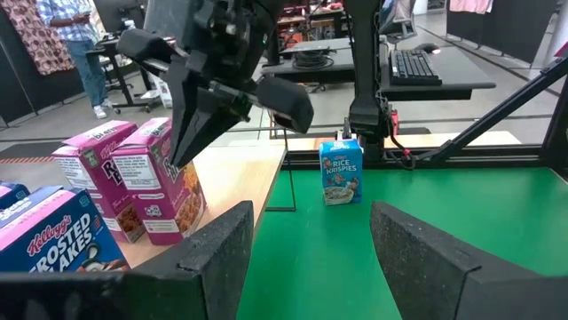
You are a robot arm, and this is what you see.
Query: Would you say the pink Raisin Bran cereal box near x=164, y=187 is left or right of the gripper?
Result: left
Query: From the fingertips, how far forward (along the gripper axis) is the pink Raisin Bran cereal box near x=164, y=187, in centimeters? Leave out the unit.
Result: 15.7
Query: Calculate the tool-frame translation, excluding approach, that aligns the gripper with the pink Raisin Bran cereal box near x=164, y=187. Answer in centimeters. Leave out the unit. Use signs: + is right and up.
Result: [-12.9, -6.2]
